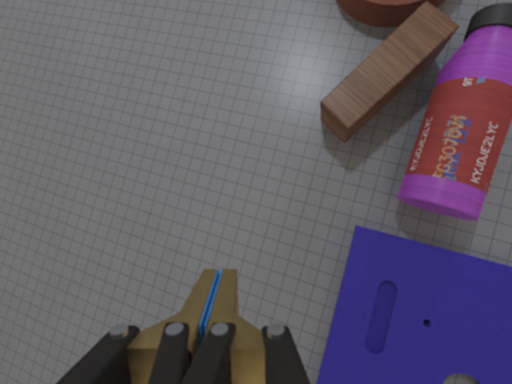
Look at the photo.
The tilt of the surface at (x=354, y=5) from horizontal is 90 deg.
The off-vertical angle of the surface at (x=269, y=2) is 90 deg.
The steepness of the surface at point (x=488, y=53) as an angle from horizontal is 24 deg.
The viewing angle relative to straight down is 14 deg.
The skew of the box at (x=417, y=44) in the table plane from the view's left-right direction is 42 deg.
